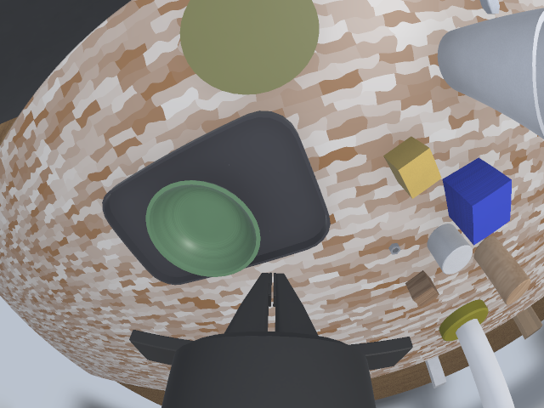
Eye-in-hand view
Along the camera's viewing axis, the cylinder near (449, 248) is 17.3 cm out.
The cube near (478, 199) is at a depth of 13.4 cm.
Going straight from the cube near (478, 199) to the cup near (501, 81) covers 9.2 cm.
The camera sees the tray near (244, 170) at a depth of 17.2 cm.
Seen from the camera, point (254, 71) lies at a depth of 13.7 cm.
Looking through the camera, the coaster near (248, 42) is about 12.7 cm away.
The coaster near (248, 42) lies at a distance from the nut near (393, 249) of about 20.2 cm.
